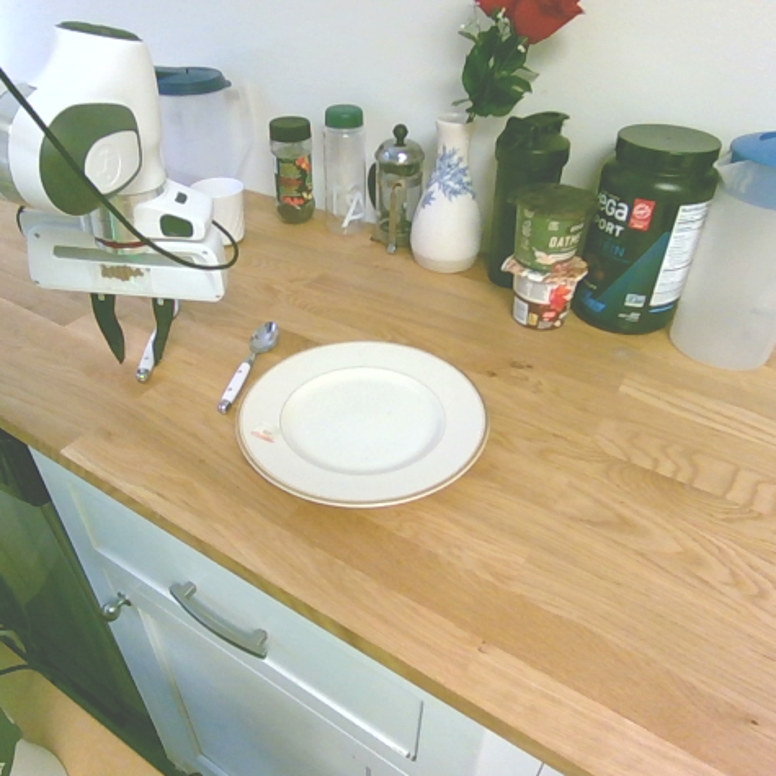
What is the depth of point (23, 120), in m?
0.472
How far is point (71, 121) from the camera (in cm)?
47.8
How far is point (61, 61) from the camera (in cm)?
50.2
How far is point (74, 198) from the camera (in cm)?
50.1
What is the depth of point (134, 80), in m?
0.540
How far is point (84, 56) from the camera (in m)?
0.507
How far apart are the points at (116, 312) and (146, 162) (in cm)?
19.2
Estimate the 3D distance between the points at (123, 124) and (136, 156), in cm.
3.2
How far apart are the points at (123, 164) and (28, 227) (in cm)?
17.0
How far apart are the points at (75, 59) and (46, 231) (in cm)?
18.6
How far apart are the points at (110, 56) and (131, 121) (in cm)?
5.1
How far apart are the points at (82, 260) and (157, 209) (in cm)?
10.9
